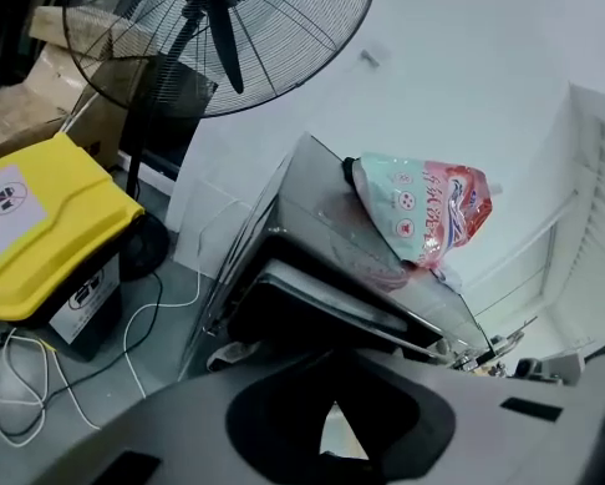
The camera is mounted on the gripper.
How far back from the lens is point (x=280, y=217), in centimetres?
Approx. 12.5 centimetres.
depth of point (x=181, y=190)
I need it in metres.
Approx. 0.827 metres.
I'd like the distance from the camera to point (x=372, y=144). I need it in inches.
Approx. 28.1 inches.
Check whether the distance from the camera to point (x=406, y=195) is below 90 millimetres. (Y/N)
N.
